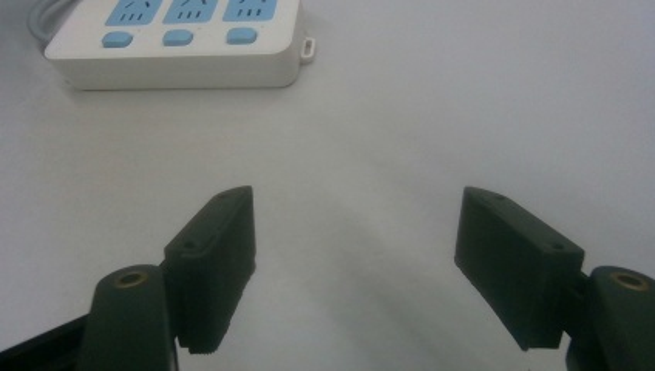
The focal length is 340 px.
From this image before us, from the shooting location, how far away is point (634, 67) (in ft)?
0.695

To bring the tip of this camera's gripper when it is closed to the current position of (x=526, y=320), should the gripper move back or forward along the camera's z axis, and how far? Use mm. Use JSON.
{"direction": "back", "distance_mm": 40}

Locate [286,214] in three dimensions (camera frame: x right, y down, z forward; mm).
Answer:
(-21, 15, 179)

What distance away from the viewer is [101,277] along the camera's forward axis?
0.556 ft

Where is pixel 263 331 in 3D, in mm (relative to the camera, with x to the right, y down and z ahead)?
(-28, 66, 152)

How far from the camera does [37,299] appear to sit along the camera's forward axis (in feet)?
0.546

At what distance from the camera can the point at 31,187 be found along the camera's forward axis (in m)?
0.200

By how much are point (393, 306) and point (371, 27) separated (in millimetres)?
198

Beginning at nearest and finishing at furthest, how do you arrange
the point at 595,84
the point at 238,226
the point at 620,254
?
the point at 238,226 → the point at 620,254 → the point at 595,84

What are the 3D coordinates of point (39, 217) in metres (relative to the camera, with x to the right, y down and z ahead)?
(-0.163, 0.017, 0.189)

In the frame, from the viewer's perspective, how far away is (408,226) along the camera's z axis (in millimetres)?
171

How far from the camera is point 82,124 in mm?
223

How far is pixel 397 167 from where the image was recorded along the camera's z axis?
18.8cm

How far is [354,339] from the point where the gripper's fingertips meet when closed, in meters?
0.069

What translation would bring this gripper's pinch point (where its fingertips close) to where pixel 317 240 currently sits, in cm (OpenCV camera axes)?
(-1.3, 1.9, 5.9)

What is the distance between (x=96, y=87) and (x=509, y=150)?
0.272 metres

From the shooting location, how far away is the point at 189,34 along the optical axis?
0.692 ft

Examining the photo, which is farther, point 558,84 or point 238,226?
point 558,84

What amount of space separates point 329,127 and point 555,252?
0.153m

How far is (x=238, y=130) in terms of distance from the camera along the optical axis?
0.210m

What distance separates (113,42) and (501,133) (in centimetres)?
24.6

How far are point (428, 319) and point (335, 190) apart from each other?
0.256 ft

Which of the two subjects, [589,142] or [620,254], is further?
[589,142]

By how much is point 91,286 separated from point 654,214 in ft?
0.928

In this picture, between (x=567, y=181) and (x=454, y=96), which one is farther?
(x=454, y=96)

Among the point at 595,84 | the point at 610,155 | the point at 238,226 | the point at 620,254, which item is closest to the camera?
the point at 238,226

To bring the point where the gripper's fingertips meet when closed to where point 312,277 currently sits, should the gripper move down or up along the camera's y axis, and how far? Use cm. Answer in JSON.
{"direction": "down", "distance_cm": 3.6}
